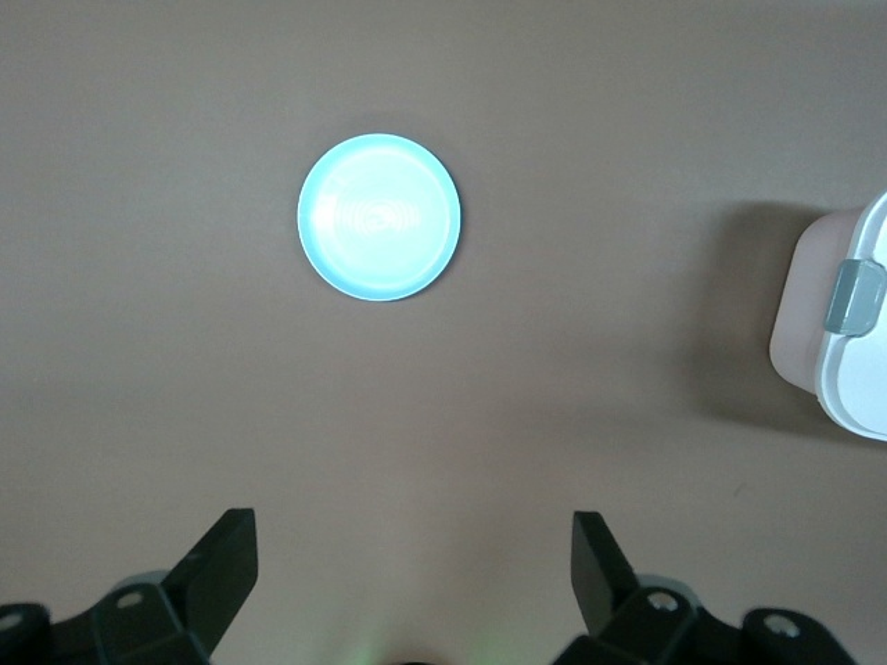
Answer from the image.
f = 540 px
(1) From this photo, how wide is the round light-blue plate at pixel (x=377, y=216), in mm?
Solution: 187 millimeters
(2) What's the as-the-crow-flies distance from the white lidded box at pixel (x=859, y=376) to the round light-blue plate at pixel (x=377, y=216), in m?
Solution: 0.497 meters
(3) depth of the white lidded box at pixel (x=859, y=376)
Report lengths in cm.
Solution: 46.8 centimeters
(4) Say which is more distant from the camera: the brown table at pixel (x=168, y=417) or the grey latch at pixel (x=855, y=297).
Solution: The brown table
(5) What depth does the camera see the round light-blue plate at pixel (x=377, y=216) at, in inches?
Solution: 24.2 inches
